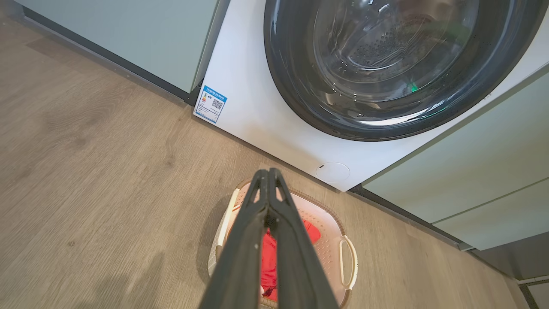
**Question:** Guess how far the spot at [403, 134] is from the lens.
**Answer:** roughly 0.510 m

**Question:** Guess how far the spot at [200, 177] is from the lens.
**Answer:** roughly 0.564 m

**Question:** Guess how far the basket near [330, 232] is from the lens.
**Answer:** roughly 0.515 m

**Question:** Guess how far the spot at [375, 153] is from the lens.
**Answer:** roughly 0.627 m

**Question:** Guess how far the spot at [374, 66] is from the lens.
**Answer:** roughly 0.466 m

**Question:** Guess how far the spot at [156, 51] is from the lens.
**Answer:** roughly 0.527 m

